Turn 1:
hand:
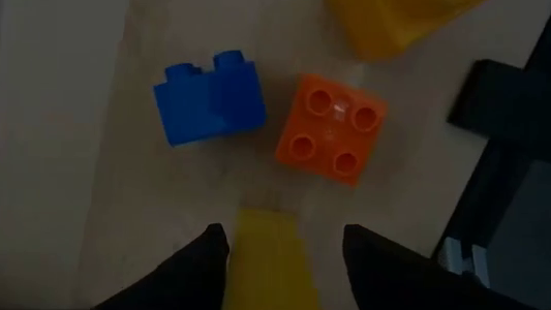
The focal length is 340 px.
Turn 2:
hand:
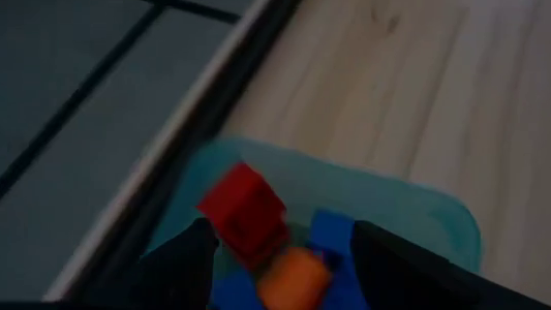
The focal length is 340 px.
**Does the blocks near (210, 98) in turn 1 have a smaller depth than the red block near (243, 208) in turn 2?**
yes

